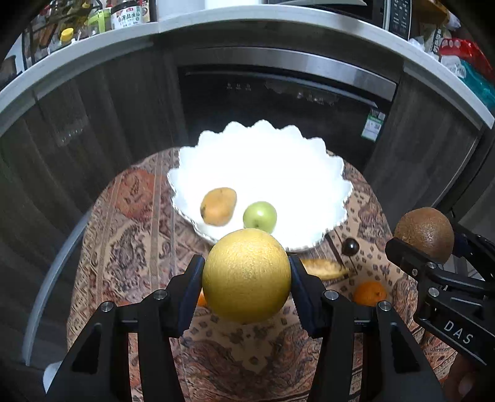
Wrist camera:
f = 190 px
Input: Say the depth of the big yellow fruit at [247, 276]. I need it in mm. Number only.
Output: 90
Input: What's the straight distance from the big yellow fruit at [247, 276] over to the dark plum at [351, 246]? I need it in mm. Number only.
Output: 224
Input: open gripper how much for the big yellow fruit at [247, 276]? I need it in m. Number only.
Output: 0.049
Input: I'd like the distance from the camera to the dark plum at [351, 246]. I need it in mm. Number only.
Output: 248
